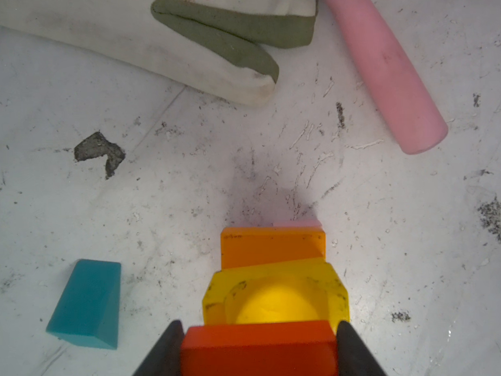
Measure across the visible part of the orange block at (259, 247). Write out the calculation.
True size ≈ 5.7 cm
Edges: (221, 248), (325, 246)
Size in the image = √((325 - 221)² + (248 - 246)²) = 104 px
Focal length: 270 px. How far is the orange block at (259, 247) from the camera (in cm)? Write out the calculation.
Depth = focal length × true size / size in the image = 270 × 5.7 / 104 = 14.8 cm
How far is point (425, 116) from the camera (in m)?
0.146
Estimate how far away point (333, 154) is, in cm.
17.4
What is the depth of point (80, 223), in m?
0.181
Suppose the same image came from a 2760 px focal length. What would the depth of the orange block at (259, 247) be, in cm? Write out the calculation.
Depth = focal length × true size / size in the image = 2760 × 5.7 / 104 = 151.3 cm
